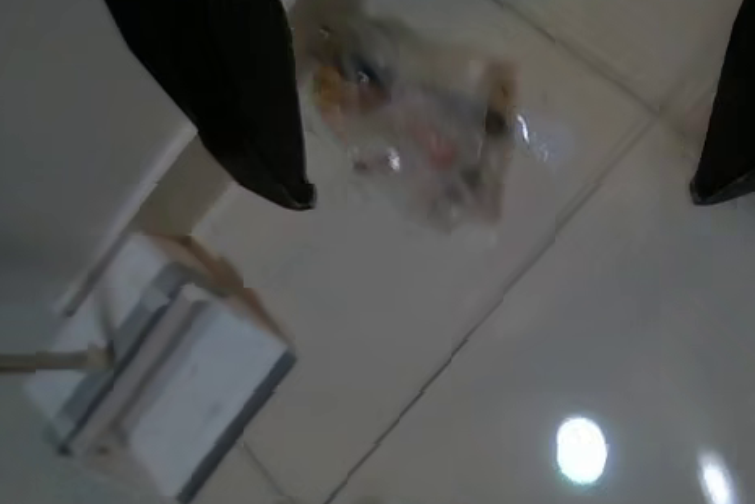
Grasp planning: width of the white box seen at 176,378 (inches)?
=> About 9.6 in.
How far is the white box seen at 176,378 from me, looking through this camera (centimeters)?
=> That's 79.5 cm.
